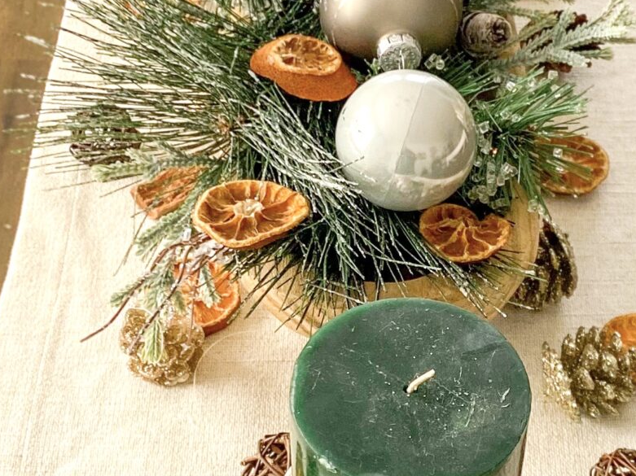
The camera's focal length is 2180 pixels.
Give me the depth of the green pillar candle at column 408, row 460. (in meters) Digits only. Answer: 0.665
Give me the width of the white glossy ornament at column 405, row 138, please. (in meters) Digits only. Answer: 0.055
